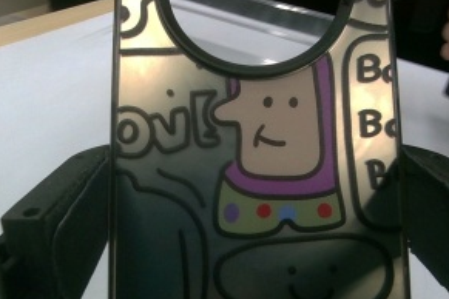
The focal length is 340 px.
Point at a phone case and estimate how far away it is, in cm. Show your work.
Position in the image: (258, 241)
Opposite edges: (114, 141), (397, 141)
Apparent span = 397 - 114 = 283 px
Actual span: about 6.8 cm
Distance from the camera = focal length * actual span / apparent span = 340 * 6.8 / 283 = 8.2 cm
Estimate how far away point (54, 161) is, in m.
0.257
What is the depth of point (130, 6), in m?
0.083
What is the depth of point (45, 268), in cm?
6.3
